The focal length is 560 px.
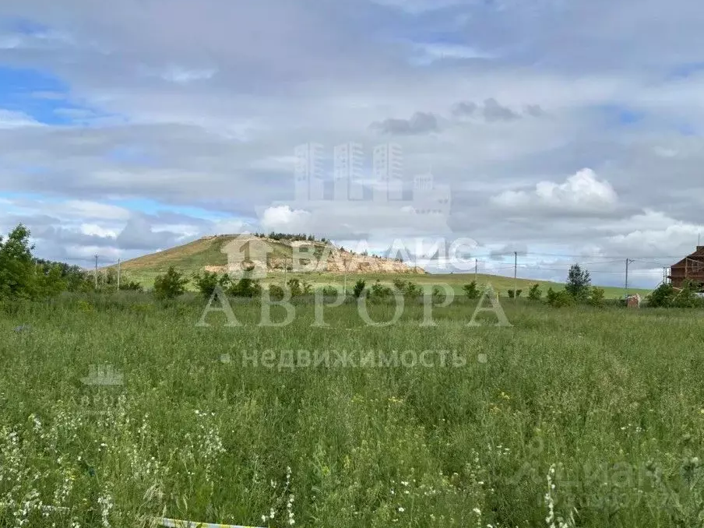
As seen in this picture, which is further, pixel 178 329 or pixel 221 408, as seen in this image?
pixel 178 329

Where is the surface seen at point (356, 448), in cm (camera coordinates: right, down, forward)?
(3, 129, 395)

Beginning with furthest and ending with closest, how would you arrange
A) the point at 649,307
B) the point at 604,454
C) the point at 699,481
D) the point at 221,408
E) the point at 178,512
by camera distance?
the point at 649,307 > the point at 221,408 > the point at 604,454 > the point at 178,512 > the point at 699,481

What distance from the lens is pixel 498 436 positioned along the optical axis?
4.51 metres

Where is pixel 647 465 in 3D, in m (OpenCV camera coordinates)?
(1.57, 1.07, 3.00)

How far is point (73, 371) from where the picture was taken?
6.21 meters

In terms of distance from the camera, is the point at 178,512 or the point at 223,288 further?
the point at 223,288

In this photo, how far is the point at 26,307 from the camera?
13.8m

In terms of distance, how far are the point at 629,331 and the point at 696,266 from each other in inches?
2068

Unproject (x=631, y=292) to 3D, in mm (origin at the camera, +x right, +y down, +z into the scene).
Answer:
(31978, 3271, 64657)

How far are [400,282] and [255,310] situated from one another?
17.2 metres

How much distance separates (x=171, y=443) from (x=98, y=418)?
0.86m

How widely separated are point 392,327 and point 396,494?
26.7ft

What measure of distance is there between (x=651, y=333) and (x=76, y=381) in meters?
11.3

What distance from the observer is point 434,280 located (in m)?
52.7

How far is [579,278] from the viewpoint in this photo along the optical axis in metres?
40.0

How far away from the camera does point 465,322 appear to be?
14596 mm

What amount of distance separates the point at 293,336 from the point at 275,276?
39.8m

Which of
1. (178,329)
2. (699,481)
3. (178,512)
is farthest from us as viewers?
(178,329)

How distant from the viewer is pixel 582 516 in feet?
10.7

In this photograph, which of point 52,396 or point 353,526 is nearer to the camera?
point 353,526

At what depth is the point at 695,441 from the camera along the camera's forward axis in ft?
15.2

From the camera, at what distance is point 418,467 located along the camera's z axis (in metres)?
4.07
